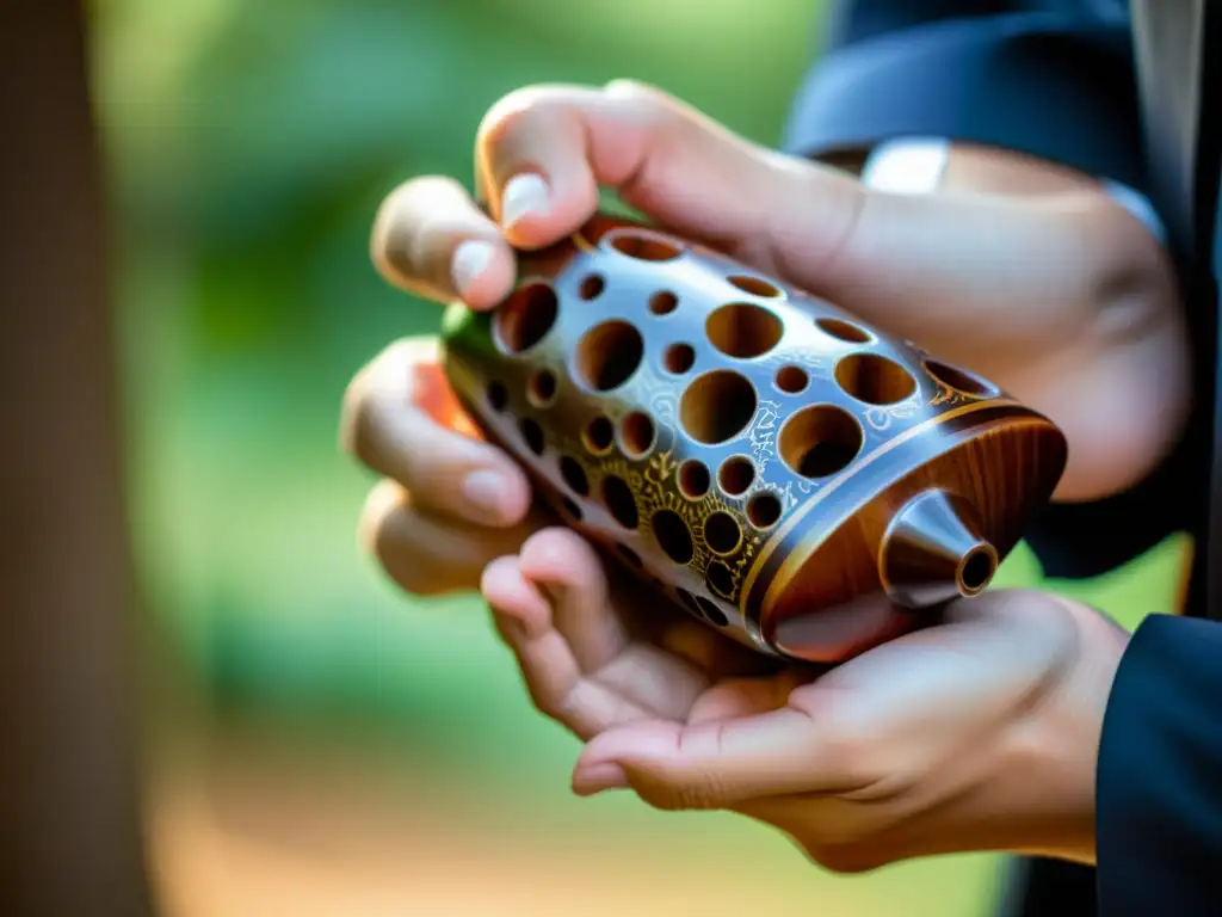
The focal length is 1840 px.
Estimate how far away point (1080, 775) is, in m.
0.403
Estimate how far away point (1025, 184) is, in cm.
54.2
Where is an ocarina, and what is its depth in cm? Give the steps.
Position in the image: (751, 439)
Endpoints: (448, 312), (1005, 552)
Span in pixels = sqrt((1005 - 448)**2 + (552 - 312)**2) = 607 px
Real span ~ 13.0 cm
Distance from the camera = focal length * real span / span in pixels = 1840 * 13.0 / 607 = 39.4 cm
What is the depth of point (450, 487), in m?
0.456
